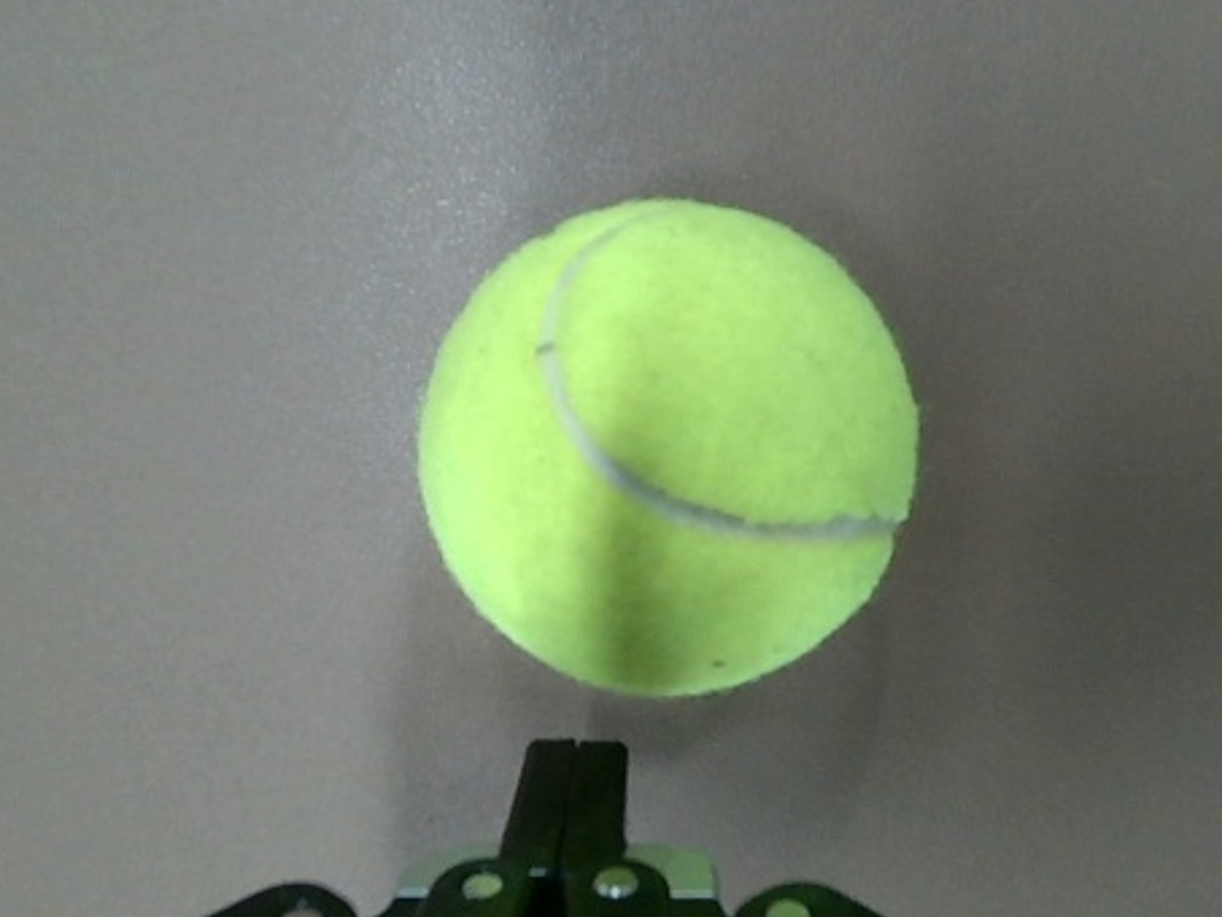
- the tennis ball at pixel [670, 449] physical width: 6.3 centimeters
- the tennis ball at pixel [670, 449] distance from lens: 11.5 centimeters
